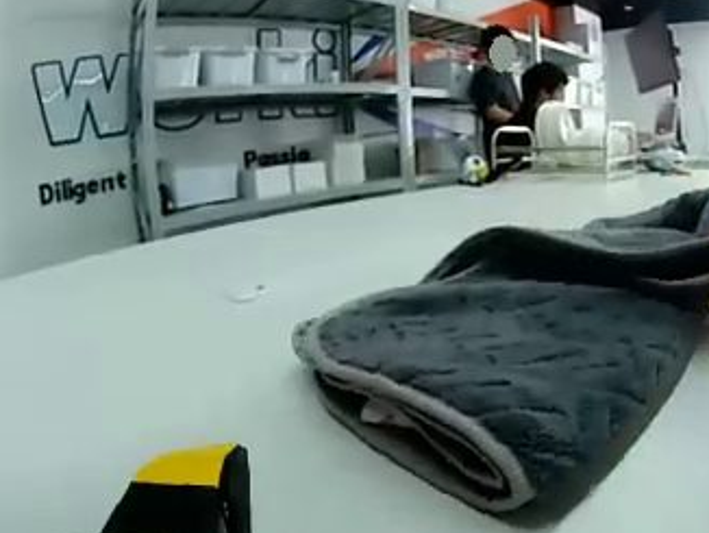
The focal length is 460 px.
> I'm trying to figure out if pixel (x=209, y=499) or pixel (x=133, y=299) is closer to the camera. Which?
pixel (x=209, y=499)
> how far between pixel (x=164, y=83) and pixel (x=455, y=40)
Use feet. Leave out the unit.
8.2
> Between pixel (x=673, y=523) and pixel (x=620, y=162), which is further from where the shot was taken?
pixel (x=620, y=162)
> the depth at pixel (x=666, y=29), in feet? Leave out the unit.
5.3
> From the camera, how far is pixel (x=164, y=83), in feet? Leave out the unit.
6.5
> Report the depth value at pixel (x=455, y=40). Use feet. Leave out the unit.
11.3
